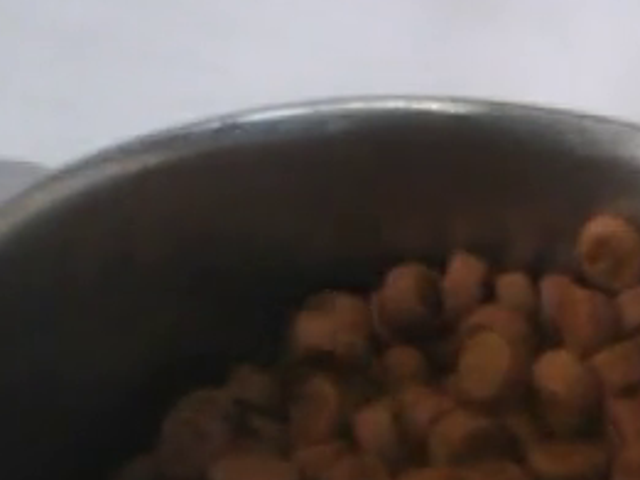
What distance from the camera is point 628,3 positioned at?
0.416m

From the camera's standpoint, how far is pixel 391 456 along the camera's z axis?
0.104 m

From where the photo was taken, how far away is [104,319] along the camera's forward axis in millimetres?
110

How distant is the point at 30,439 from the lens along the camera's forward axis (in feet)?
0.349

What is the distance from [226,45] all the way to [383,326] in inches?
9.72

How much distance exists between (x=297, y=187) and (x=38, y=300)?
0.026m

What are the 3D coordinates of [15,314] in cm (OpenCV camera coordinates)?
(-2.5, 0.6, 10.3)

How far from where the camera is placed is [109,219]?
0.108 m

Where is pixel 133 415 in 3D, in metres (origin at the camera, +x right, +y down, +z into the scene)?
(-0.017, 0.016, 0.115)

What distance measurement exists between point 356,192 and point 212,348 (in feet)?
0.068

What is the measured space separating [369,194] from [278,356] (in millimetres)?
18

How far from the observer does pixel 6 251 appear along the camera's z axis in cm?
10.1

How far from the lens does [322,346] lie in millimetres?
115

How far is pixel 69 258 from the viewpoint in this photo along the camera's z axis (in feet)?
0.348

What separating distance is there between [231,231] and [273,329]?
12 millimetres

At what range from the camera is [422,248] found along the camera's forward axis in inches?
4.71

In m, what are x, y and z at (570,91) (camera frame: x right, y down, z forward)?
(0.085, -0.051, 0.406)
